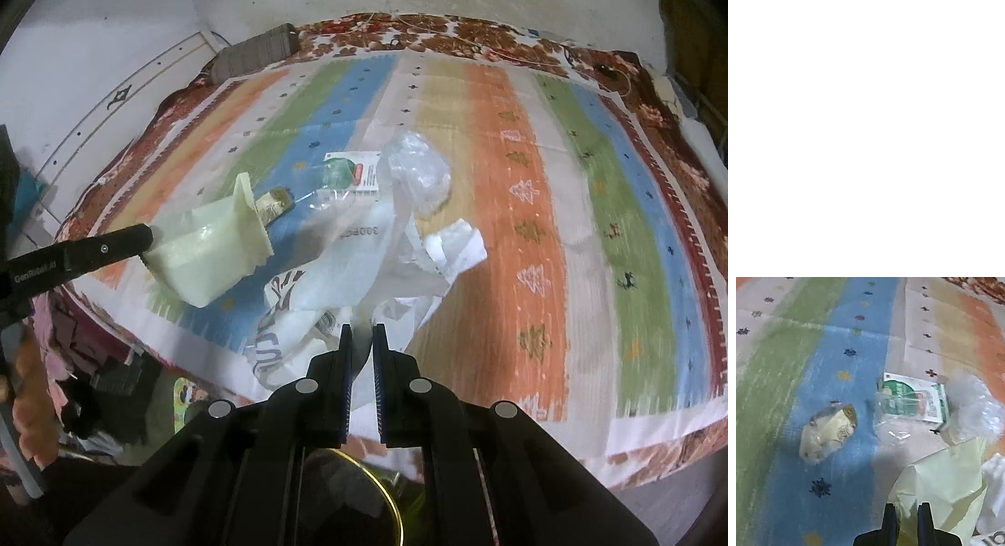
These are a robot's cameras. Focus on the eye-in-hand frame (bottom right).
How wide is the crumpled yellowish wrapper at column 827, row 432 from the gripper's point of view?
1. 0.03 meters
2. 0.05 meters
2
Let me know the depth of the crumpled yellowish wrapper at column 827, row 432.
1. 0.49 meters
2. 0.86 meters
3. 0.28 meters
3
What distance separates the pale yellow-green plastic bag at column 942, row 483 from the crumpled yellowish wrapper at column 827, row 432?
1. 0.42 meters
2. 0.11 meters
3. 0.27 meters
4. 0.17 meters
4
